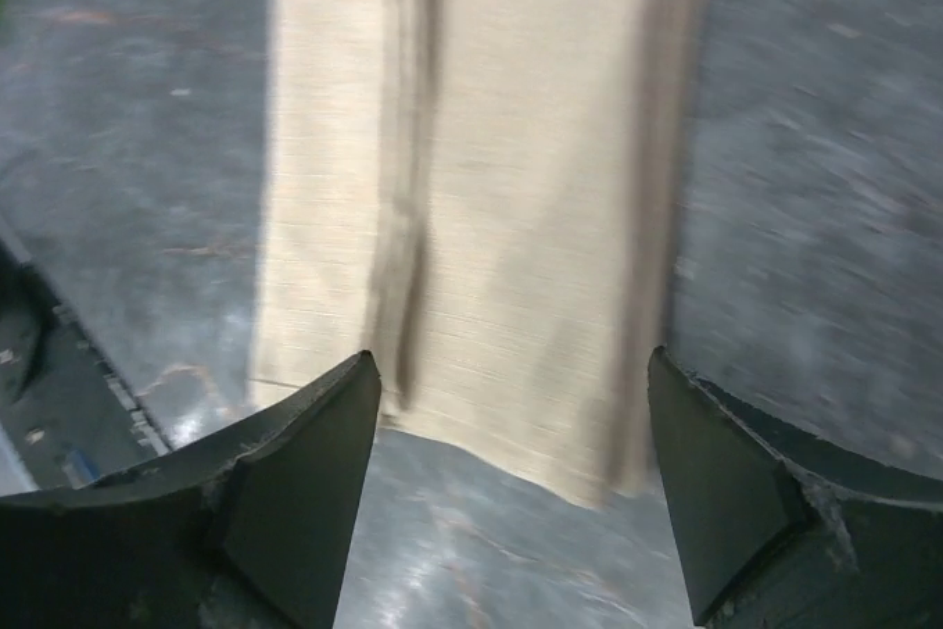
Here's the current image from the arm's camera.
Prompt: Sideways move to line up with the beige napkin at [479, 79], please. Measure in cm.
Response: Left 1.2 cm

Prompt: Along the approach direction, how far is the beige napkin past the fingertips (cm)?
Response: 11.1 cm

